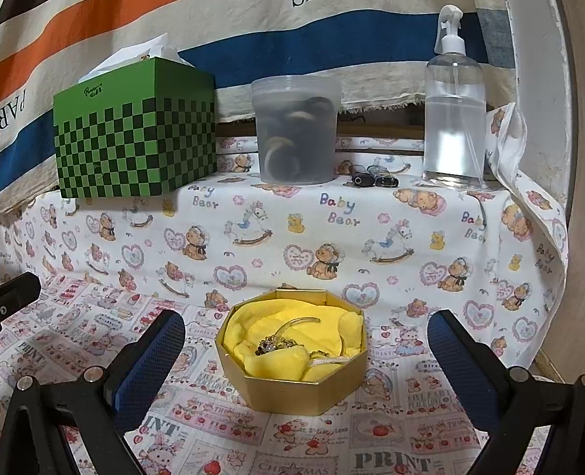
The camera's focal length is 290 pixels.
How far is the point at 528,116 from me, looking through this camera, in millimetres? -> 253mm or so.
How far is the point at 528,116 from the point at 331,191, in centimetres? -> 28.7cm
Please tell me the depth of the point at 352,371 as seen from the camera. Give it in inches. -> Estimated at 7.6in.
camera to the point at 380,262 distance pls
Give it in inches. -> Approximately 10.3in.
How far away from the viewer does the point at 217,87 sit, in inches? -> Roughly 12.9in from the viewpoint.
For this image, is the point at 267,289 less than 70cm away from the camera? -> yes
